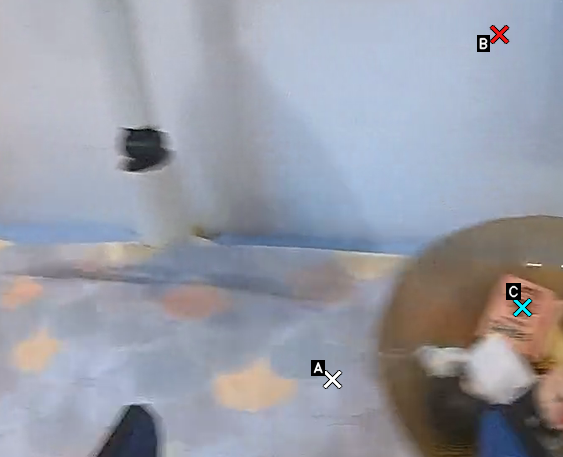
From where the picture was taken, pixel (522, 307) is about 0.339 m away.
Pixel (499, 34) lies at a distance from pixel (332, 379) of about 0.290 m.
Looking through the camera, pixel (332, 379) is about 0.350 m away.
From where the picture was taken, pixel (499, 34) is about 0.355 m away.
